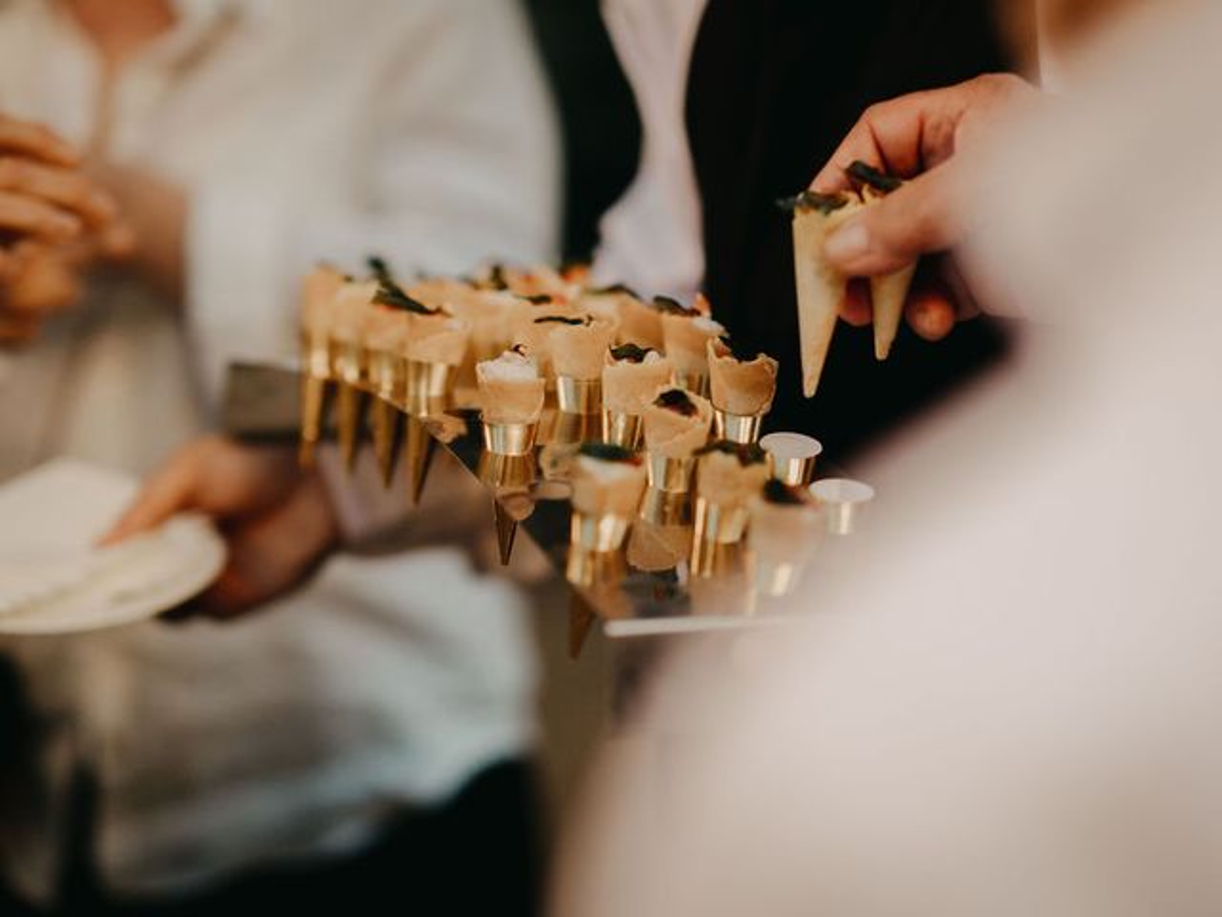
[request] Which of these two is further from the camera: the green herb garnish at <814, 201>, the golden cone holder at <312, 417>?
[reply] the golden cone holder
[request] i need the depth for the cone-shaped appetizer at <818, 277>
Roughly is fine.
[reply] 58 centimeters
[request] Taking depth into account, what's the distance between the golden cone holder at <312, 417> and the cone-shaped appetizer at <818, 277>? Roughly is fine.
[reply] 32 centimeters
